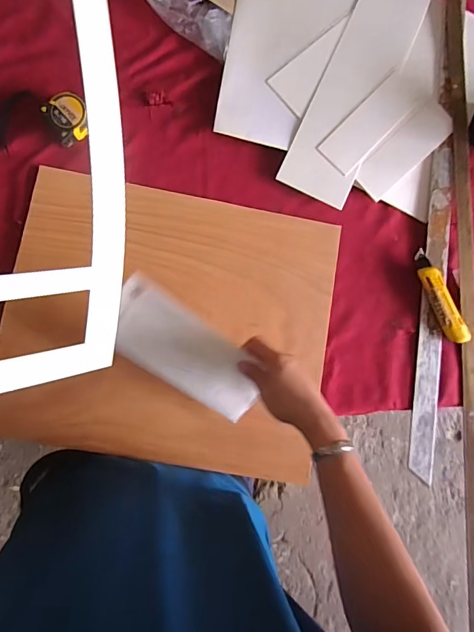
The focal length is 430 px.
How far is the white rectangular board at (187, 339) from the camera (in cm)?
58.0
